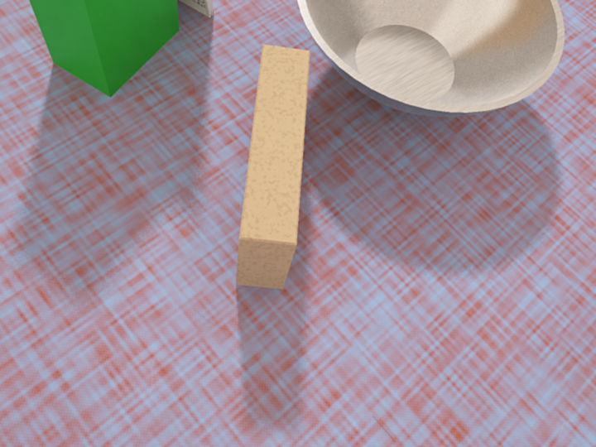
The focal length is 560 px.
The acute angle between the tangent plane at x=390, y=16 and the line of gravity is 44 deg.
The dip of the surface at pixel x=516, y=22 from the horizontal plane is 53 deg.
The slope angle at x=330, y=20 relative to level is 50 deg.
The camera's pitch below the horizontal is 63 deg.
